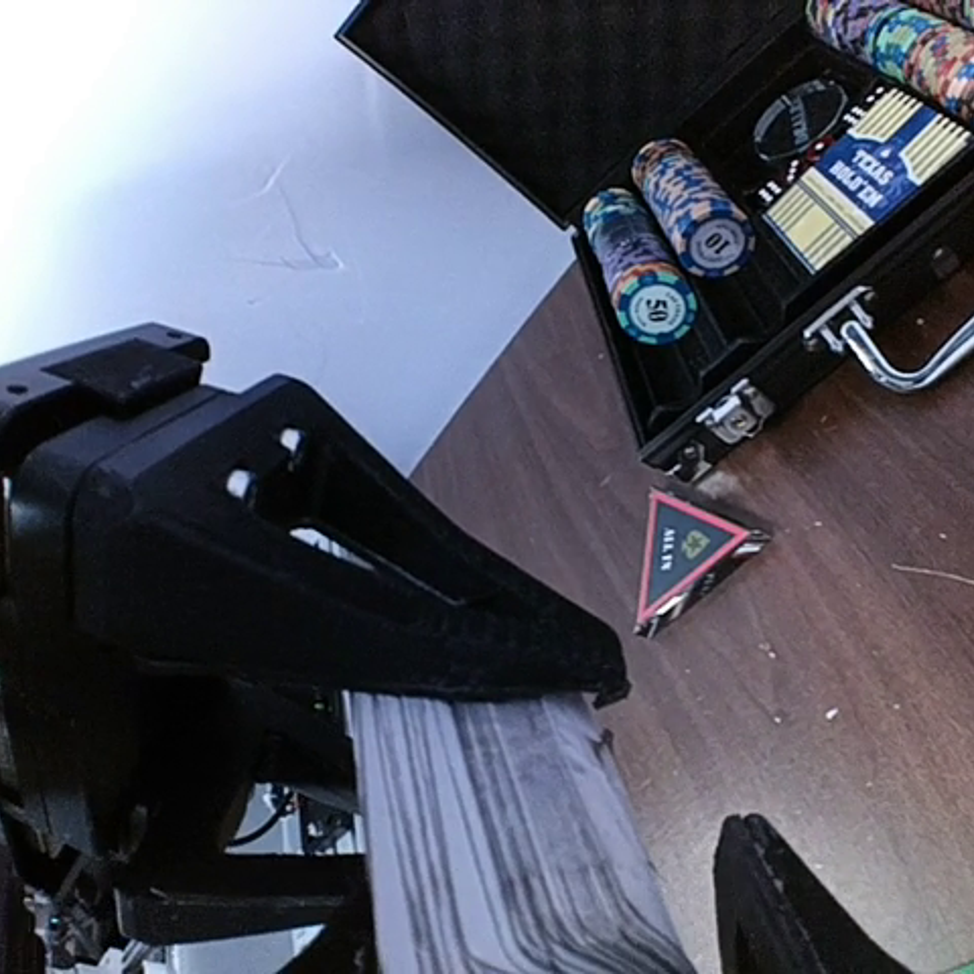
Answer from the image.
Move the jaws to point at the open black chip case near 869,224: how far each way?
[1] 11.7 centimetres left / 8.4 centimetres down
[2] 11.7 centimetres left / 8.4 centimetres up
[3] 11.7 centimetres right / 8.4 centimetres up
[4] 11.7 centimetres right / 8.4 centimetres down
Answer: [3] 11.7 centimetres right / 8.4 centimetres up
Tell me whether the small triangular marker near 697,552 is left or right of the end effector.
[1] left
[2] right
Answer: [2] right
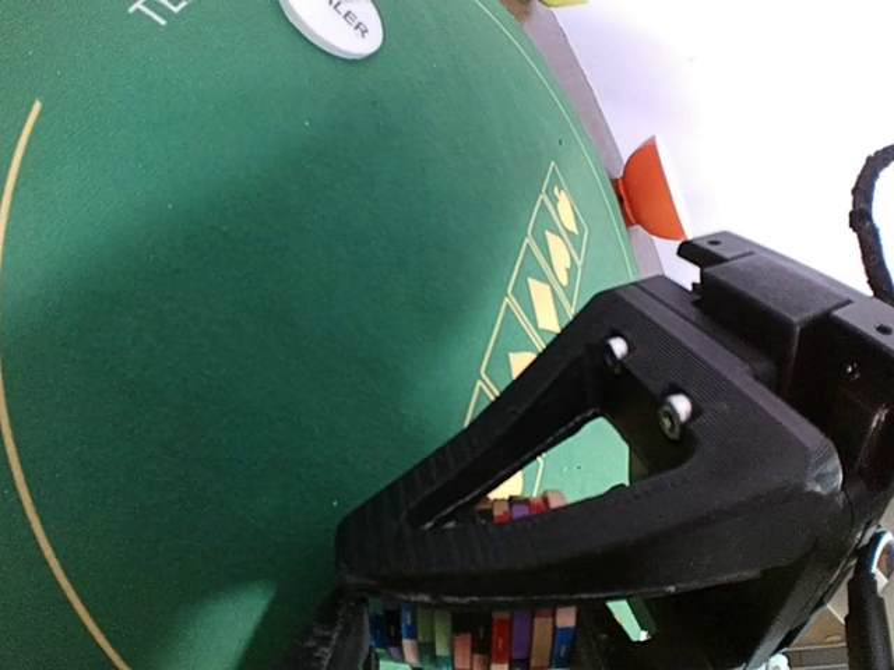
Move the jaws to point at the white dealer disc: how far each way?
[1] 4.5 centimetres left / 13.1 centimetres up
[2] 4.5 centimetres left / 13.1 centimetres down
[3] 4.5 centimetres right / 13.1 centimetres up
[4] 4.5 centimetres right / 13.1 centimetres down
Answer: [1] 4.5 centimetres left / 13.1 centimetres up
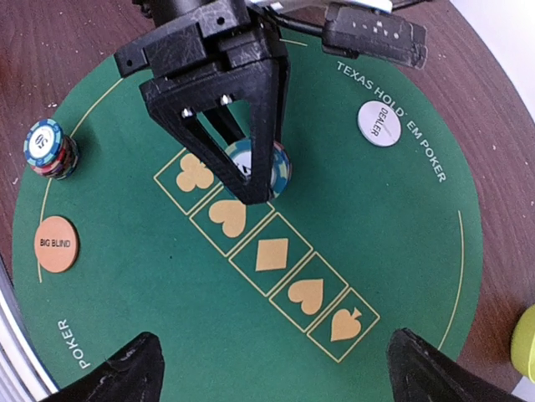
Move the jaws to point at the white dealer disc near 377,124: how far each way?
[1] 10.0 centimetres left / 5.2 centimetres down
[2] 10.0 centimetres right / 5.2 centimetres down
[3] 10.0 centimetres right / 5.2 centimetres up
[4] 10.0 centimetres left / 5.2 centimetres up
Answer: [3] 10.0 centimetres right / 5.2 centimetres up
